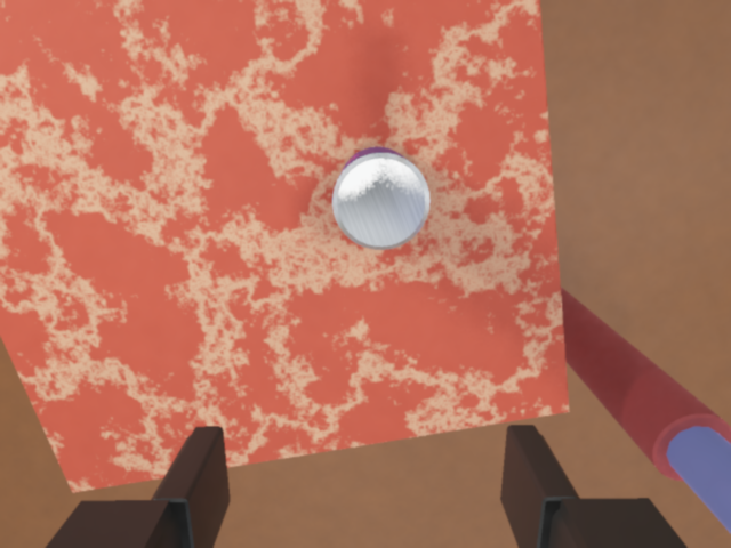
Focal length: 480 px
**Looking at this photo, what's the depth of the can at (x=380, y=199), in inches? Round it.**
about 14 in

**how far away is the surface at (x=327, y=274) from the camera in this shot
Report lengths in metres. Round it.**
about 0.49 m

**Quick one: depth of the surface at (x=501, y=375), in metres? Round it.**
about 0.53 m

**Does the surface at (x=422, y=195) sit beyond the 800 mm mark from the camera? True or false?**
false

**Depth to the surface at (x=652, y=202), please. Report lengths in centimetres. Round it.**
about 110 cm

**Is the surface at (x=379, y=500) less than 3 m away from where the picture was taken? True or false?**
true

